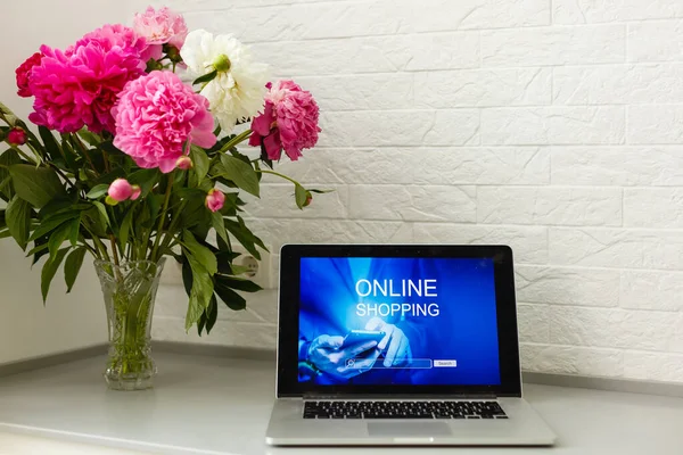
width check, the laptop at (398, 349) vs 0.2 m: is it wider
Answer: yep
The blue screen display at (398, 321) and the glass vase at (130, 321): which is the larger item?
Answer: the blue screen display
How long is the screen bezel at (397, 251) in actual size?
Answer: 0.36 m
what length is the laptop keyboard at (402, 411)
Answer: 0.28 m
